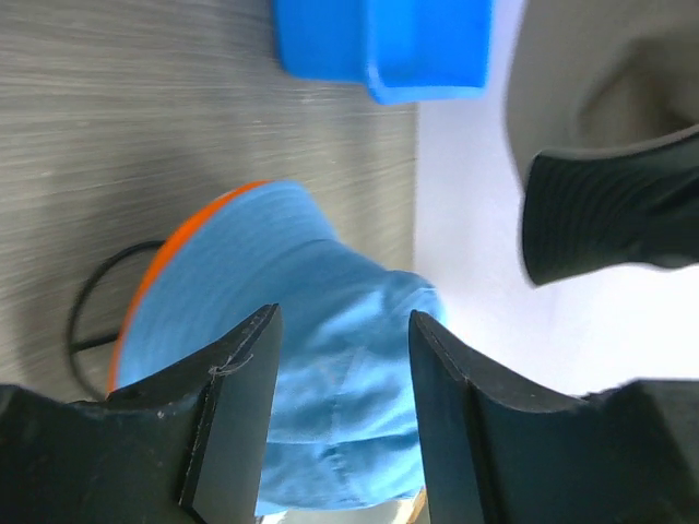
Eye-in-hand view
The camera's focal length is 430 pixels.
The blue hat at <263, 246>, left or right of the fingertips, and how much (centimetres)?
My estimate is 5.1 centimetres to the left.

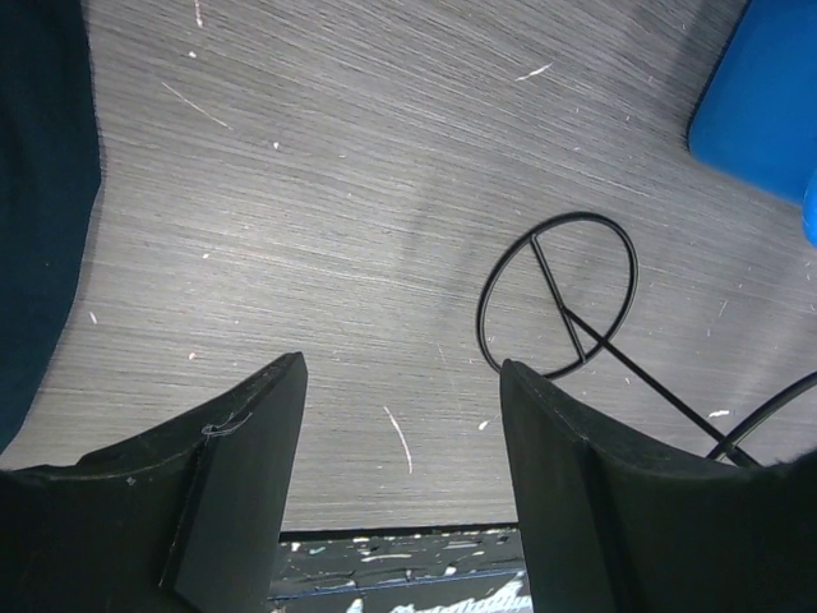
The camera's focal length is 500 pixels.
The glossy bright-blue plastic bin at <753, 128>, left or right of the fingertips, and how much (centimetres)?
My estimate is 21.2 centimetres to the right.

